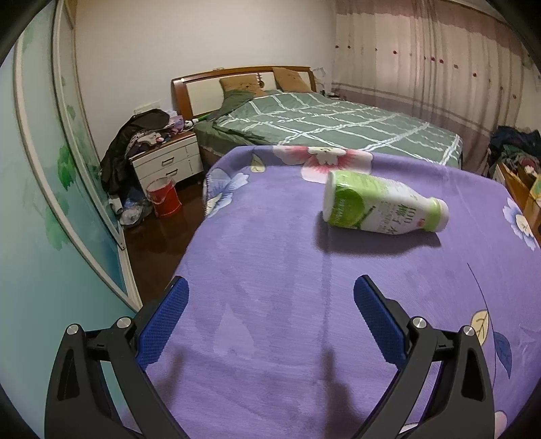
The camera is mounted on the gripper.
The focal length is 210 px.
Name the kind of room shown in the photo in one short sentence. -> It is a bedroom.
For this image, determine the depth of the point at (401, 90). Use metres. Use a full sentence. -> The range from the camera to the point at (401, 90) is 1.984m.
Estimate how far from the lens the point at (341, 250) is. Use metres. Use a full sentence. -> The camera depth at the point at (341, 250) is 0.192m.
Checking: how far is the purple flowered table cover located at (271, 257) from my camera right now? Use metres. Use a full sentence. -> The estimated depth of the purple flowered table cover located at (271, 257) from the camera is 0.193m.
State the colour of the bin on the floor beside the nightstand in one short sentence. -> The bin is red.
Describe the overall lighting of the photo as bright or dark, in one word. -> Bright
